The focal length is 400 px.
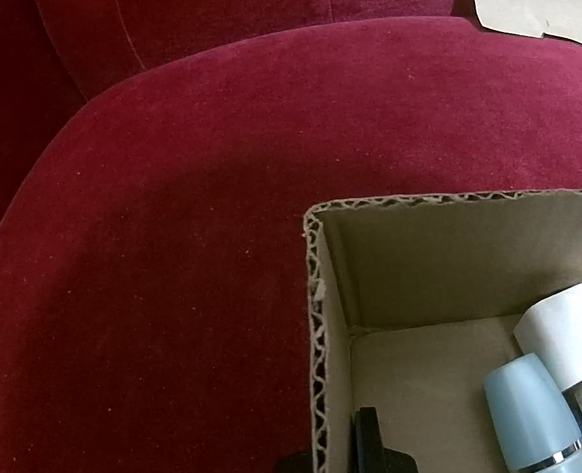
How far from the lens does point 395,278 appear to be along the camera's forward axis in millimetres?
112

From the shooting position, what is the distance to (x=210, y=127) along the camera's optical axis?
245 millimetres

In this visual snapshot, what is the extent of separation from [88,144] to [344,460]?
298 mm

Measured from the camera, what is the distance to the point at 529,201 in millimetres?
84

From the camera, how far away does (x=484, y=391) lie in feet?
0.380

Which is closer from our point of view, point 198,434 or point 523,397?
point 523,397

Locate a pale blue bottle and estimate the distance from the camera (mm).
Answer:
[544, 454], 82 mm

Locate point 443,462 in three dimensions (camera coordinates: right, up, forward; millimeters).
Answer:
(48, -71, 106)

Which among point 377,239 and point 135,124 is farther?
point 135,124

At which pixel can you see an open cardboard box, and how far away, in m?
[511, 252], 0.100 m

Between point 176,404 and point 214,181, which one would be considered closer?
point 176,404

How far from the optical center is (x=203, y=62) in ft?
1.035

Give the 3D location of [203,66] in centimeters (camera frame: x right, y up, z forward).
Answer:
(-7.5, 14.4, 31.0)

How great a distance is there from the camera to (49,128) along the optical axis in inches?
13.18

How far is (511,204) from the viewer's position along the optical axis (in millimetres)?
86

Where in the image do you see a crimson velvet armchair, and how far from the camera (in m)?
(218,193), 0.205 m

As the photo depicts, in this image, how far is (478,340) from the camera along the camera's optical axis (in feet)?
0.415

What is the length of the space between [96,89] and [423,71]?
1.086 ft

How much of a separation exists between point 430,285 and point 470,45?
8.99 inches

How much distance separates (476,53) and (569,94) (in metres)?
0.072
